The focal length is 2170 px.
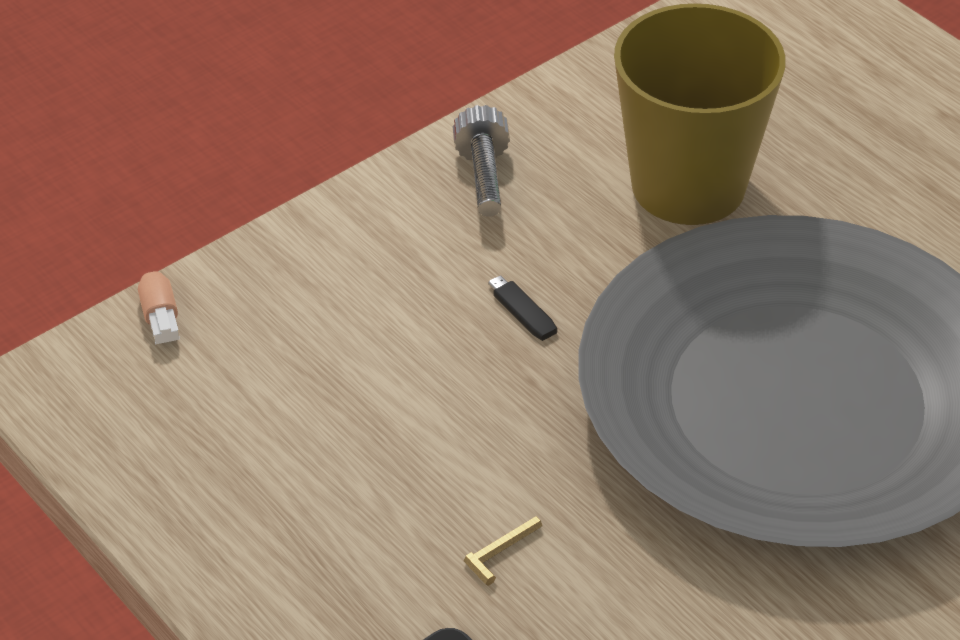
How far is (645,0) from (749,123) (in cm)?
141.8

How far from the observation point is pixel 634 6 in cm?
242.1

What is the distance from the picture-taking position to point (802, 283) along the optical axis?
1.05 metres

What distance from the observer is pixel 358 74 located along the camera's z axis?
92.20 inches

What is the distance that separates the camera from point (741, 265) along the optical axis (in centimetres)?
105.0

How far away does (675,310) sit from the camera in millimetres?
1034

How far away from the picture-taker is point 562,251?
1076mm

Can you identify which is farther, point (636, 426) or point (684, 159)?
point (684, 159)

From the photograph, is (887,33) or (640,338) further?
(887,33)

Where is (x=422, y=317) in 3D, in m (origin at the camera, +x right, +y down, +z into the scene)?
(-0.028, -0.001, 1.045)

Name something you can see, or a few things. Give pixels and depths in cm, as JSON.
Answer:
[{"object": "bolt", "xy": [483, 148], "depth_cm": 110.0}, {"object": "plug", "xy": [523, 308], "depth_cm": 104.2}]

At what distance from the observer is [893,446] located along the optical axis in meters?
0.98

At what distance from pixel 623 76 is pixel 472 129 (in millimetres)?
101

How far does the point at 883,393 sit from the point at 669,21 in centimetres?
21.7

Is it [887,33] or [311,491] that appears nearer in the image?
[311,491]

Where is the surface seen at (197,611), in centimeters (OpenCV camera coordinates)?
(-12.0, 12.4, 92.6)

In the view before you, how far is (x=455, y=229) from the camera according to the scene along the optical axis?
1.09 metres

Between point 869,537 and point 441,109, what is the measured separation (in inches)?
56.26
